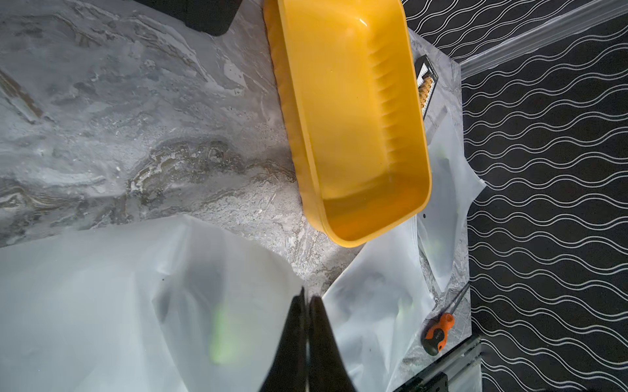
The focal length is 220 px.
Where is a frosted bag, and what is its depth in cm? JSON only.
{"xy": [445, 227], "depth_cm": 45.6}
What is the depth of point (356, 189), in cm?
37.9
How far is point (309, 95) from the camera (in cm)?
33.4
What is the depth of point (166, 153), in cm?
23.3
